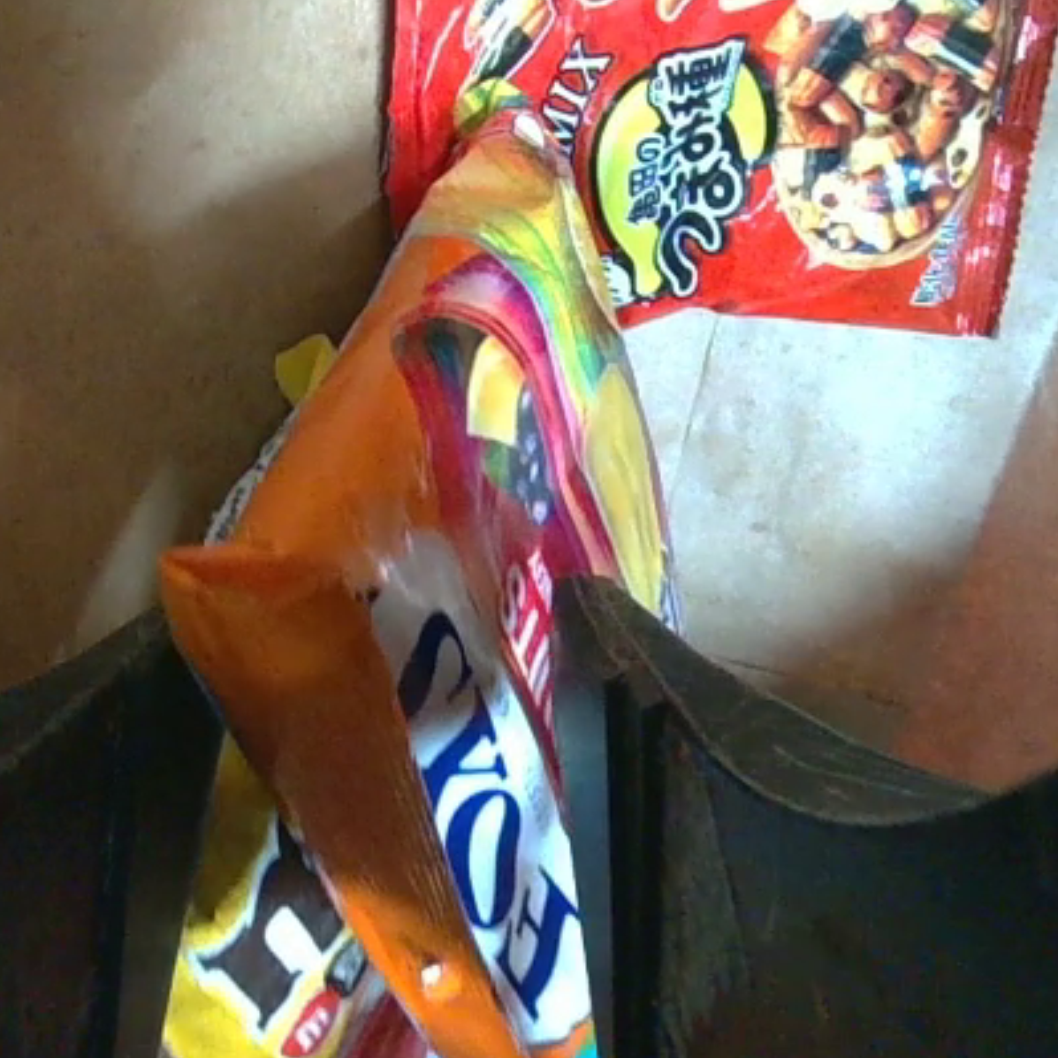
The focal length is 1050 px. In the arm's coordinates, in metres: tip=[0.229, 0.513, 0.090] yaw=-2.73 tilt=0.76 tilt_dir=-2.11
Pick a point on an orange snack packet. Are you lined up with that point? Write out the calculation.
Orange snack packet: at (449, 727)
Spot straight below the gripper: (393, 588)
Error right in the image ≈ -0.012 m, after correcting for the viewing angle (in raw pixels, the point is right of the landing spot)
Error up in the image ≈ -0.001 m
Image right, in the arm's axes = (cos(yaw), sin(yaw)) = (cos(-2.73), sin(-2.73)) = (-0.916, -0.400)
Image up, in the arm's axes = (-sin(yaw), cos(yaw)) = (0.400, -0.916)
Move = error right × image right + error up × image up = -0.012 × (-0.916, -0.400) + (-0.001) × (0.400, -0.916) = (0.011, 0.006) m
Goal = tip + move = (0.229, 0.513) + (0.011, 0.006) = (0.240, 0.519) m
Distance to move = √(0.011² + 0.006²) = 0.013 m
Lined up (within 0.02 m)? 0.013 < 0.02, so yes
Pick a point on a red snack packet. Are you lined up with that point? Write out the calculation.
Red snack packet: at (767, 38)
Spot straight below the gripper: (393, 588)
Error right in the image ≈ 0.101 m
Error up in the image ≈ 0.068 m
Image right, in the arm's axes = (cos(yaw), sin(yaw)) = (cos(-2.73), sin(-2.73)) = (-0.916, -0.400)
Image up, in the arm's axes = (-sin(yaw), cos(yaw)) = (0.400, -0.916)
Move = error right × image right + error up × image up = 0.101 × (-0.916, -0.400) + 0.068 × (0.400, -0.916) = (-0.065, -0.103) m
Goal = tip + move = (0.229, 0.513) + (-0.065, -0.103) = (0.164, 0.410) m
Distance to move = √((-0.065)² + (-0.103)²) = 0.122 m
Lined up (within 0.02 m)? 0.122 ≥ 0.02, so no
